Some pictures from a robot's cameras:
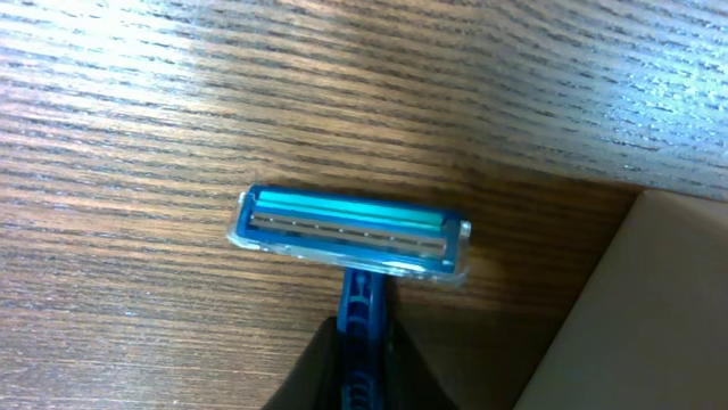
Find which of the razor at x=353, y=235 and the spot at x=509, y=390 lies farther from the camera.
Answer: The spot at x=509, y=390.
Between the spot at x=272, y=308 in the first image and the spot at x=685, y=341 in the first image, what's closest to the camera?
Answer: The spot at x=685, y=341 in the first image.
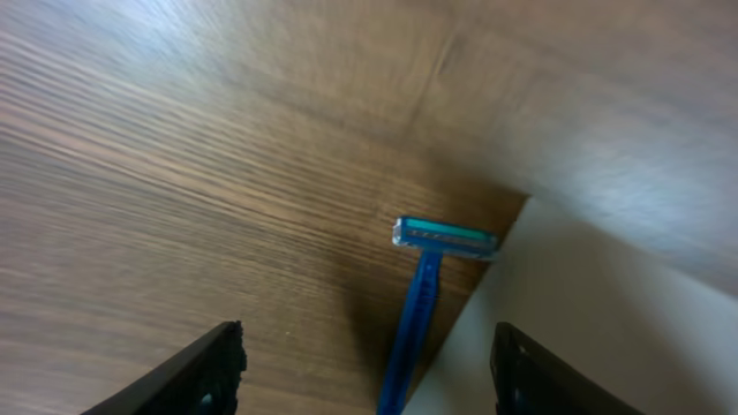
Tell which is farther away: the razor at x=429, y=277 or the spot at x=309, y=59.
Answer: The razor at x=429, y=277.
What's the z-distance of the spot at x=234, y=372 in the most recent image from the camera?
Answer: 9 centimeters.
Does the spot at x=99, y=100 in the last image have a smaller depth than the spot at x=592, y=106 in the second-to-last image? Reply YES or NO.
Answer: NO.
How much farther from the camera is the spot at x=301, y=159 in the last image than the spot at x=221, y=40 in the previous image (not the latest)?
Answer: 9 centimeters.
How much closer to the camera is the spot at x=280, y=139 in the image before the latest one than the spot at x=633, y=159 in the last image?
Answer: 9 centimeters.
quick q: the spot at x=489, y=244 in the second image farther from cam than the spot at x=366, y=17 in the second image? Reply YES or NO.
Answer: YES.
